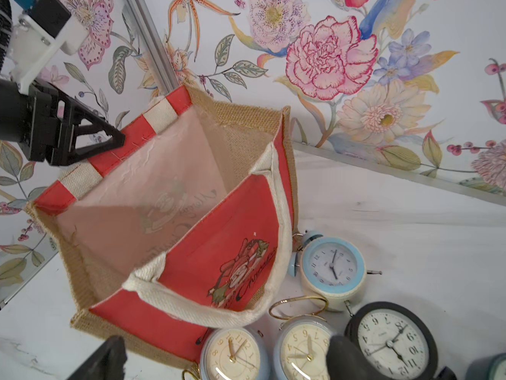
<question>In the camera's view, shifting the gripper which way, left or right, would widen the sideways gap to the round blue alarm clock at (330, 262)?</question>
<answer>left</answer>
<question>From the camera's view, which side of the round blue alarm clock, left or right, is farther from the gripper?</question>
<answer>right</answer>
